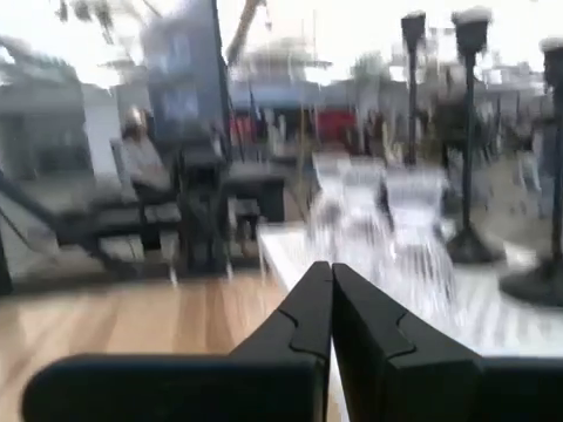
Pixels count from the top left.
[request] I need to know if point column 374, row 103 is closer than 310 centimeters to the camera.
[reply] No.
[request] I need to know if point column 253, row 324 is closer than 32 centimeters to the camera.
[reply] No.
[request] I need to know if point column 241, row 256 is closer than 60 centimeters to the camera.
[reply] No.
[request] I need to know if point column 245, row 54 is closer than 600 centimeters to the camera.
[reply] Yes.
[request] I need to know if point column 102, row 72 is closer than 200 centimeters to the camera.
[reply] No.
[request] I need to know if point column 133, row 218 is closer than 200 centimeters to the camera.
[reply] Yes.
